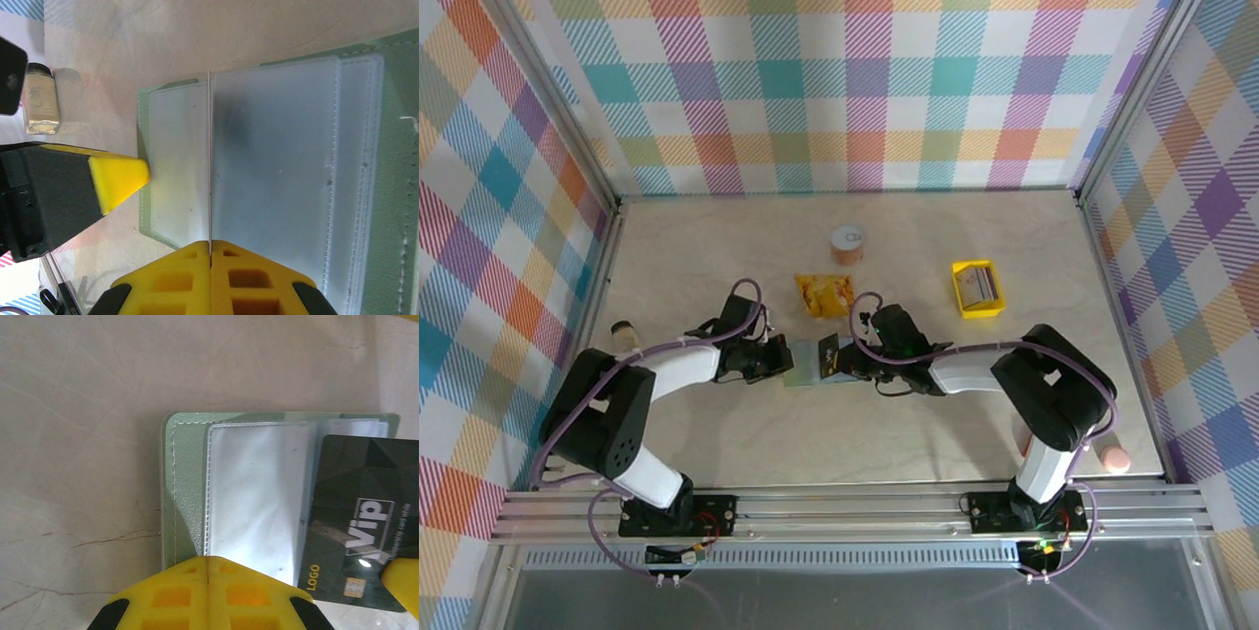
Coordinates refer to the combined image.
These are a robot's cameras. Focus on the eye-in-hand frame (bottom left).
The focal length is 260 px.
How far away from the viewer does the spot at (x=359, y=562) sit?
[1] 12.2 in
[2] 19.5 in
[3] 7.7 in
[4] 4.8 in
4
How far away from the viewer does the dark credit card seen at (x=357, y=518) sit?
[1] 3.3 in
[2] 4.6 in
2
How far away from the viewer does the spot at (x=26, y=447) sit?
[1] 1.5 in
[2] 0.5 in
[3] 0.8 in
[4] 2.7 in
4
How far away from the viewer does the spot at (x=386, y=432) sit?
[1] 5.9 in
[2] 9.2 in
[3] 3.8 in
1
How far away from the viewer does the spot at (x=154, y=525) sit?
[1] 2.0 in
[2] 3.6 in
2
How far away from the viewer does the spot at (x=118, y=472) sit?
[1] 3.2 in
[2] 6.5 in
1
